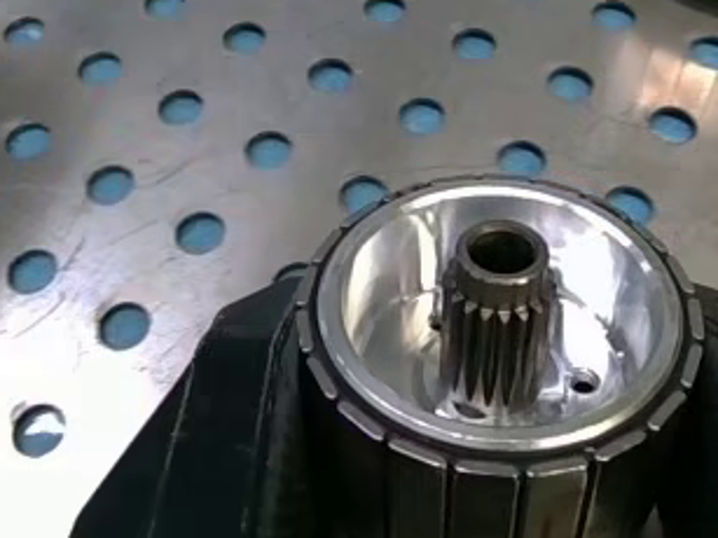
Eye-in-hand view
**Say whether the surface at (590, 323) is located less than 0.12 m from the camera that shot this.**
Yes

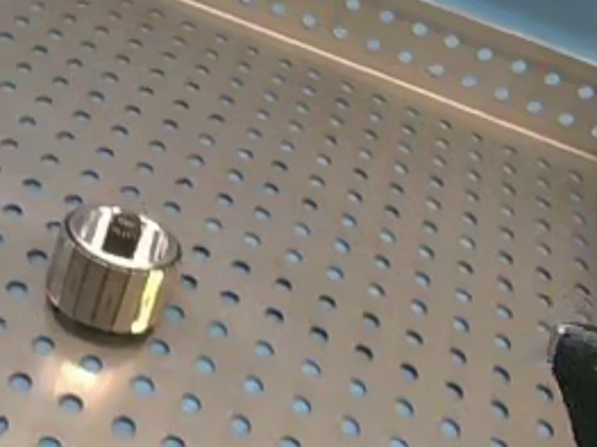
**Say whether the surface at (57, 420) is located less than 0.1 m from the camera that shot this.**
No

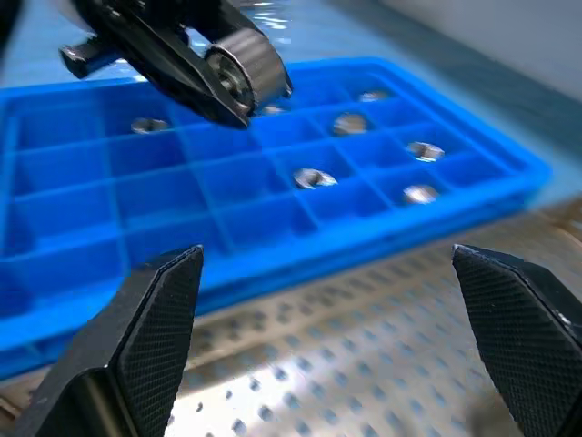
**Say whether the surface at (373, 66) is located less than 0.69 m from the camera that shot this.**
Yes

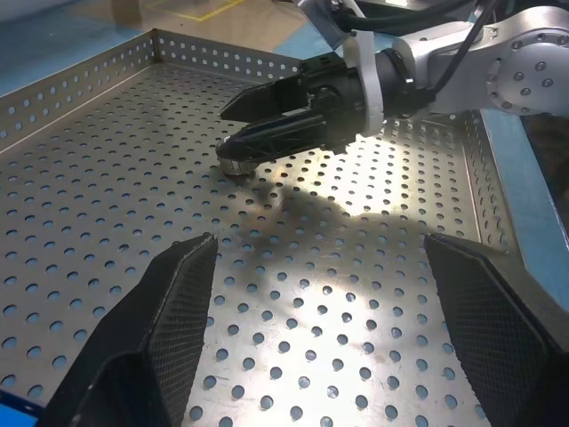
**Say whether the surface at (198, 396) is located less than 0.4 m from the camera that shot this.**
Yes

